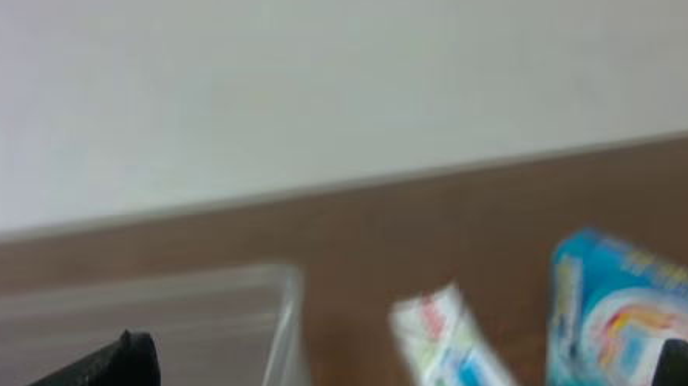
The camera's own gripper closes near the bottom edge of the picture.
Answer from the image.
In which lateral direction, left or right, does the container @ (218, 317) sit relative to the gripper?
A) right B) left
B
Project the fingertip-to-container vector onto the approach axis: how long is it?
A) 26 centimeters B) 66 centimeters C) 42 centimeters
A
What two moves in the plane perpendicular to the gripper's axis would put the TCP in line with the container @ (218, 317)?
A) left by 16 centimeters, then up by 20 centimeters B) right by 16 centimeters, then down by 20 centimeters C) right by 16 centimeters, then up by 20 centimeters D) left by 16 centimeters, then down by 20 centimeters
D
